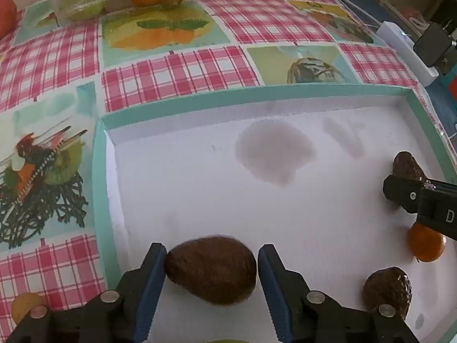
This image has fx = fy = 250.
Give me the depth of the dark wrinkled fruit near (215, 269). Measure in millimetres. Approx. 107 mm
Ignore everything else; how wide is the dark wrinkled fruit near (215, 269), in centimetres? Approx. 4.3 cm
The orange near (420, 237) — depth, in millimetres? Approx. 132 mm
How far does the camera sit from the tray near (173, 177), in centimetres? Approx. 15.2 cm
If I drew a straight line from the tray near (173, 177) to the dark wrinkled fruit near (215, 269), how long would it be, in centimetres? Approx. 6.6 cm
